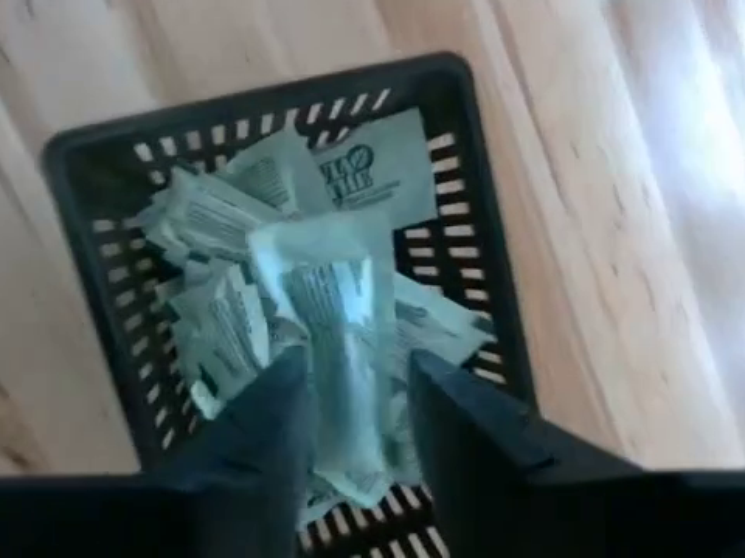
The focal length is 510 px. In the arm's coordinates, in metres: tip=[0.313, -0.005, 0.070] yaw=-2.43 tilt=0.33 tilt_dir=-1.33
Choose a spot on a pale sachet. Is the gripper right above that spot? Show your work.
Pale sachet: at (374, 165)
Where the gripper would land: (346, 347)
Offset right in the picture ~ 0.014 m
Offset up in the picture ~ 0.050 m
Picture right, in the arm's axes = (cos(yaw), sin(yaw)) = (cos(-2.43), sin(-2.43)) = (-0.757, -0.653)
Picture up, in the arm's axes = (-sin(yaw), cos(yaw)) = (0.653, -0.757)
Move = offset right * picture right + offset up * picture up = 0.014 * (-0.757, -0.653) + 0.050 * (0.653, -0.757) = (0.022, -0.047) m
Target = tip + move = (0.313, -0.005) + (0.022, -0.047) = (0.335, -0.052) m
Distance to move = sqrt(0.022**2 + (-0.047)**2) = 0.052 m
Lined up (within 0.02 m)? 0.052 >= 0.02, so no
